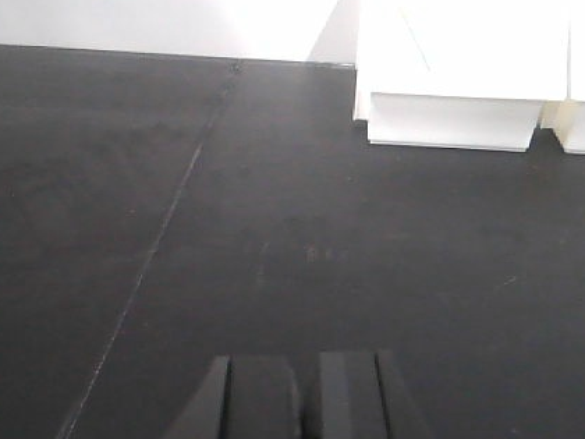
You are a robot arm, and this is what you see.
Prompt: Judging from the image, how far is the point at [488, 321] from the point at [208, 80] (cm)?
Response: Around 40.6 centimetres

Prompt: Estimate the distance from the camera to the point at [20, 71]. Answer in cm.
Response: Around 68.0 centimetres

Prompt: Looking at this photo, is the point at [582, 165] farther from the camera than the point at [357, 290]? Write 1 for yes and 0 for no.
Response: 1

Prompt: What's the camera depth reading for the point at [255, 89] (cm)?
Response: Around 65.8 centimetres

